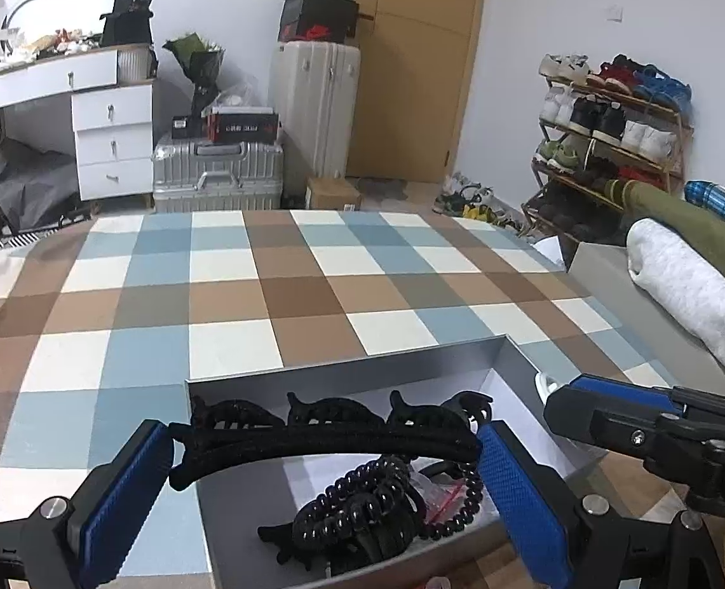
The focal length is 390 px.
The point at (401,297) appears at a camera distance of 37.0 cm.
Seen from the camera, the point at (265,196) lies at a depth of 139.0 cm.
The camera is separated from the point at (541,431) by 19.9 cm.
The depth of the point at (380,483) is 13.8 cm.
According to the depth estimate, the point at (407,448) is 10.6 cm from the camera.
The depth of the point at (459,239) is 53.0 cm.
